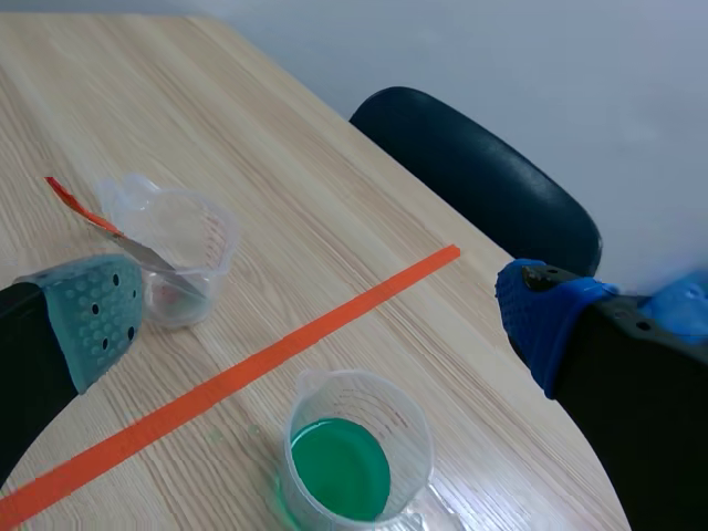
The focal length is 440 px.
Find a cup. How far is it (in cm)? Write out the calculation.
Location: (188, 229)
Opposite edges: (157, 186), (208, 314)
Span in pixels = sqrt((208 - 157)**2 + (314 - 186)**2) = 138 px
Physical span ~ 11.2 cm
Distance from the camera = focal length * physical span / span in pixels = 440 * 11.2 / 138 = 35.7 cm
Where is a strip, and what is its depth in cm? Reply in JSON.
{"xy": [82, 469], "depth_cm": 28.0}
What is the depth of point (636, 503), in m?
0.075
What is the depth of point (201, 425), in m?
0.320
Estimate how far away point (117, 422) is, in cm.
30.5
